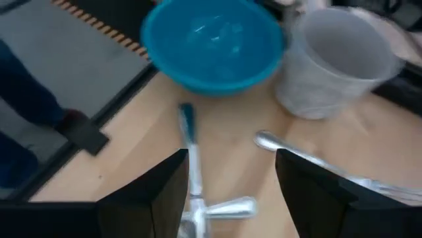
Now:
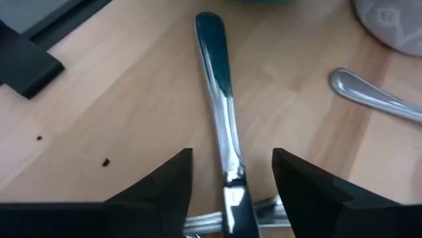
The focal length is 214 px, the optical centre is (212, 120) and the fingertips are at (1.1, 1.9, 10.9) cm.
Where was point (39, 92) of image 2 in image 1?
[98, 152]
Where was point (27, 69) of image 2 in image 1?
[92, 141]
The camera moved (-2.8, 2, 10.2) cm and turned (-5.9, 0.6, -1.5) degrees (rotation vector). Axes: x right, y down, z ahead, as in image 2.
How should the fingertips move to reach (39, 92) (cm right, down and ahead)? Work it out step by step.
Match in image 1: (98, 152)
Lens distortion: small
With the camera's turn undone = (98, 152) rotated by (5.9, -0.6, 1.5) degrees = (96, 127)
Parallax in x = 96 - 39 = 57 px
Pixels from centre = 96 - 212 = -116 px
Depth = (focal length × move right - pixels from centre × move ahead) / parallax = (214 × (-2.8) - (-116) × 10.2) / 57 = (-599.2 - (-1183.2)) / 57 = 584 / 57 = 10.2 cm
Right of the camera ≈ -8.4 cm
Down from the camera ≈ -1.3 cm
From the fingertips = (right, down, depth) - fingertips = (-8.4, -1.3, 10.2) - (1.1, 1.9, 10.9) = (-9.5, -3.2, -0.7) cm
Between the fingers? no
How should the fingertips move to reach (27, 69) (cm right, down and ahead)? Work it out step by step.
Match in image 1: (92, 141)
Lens distortion: small
With the camera's turn undone = (92, 141) rotated by (5.9, -0.6, 1.5) degrees = (89, 116)
Parallax in x = 89 - 27 = 62 px
Pixels from centre = 89 - 212 = -123 px
Depth = (focal length × move right - pixels from centre × move ahead) / parallax = (214 × (-2.8) - (-123) × 10.2) / 62 = (-599.2 - (-1254.6)) / 62 = 655.4 / 62 = 10.6 cm
Right of the camera = (x - centre x) × depth / focal length = (27 - 212) × 10.6 / 214 = -9.2 cm
Down from the camera = (y - centre y) × depth / focal length = (69 - 120) × 10.6 / 214 = -2.5 cm
From the fingertips = (right, down, depth) - fingertips = (-9.2, -2.5, 10.6) - (1.1, 1.9, 10.9) = (-10.3, -4.4, -0.3) cm
Between the fingers? no
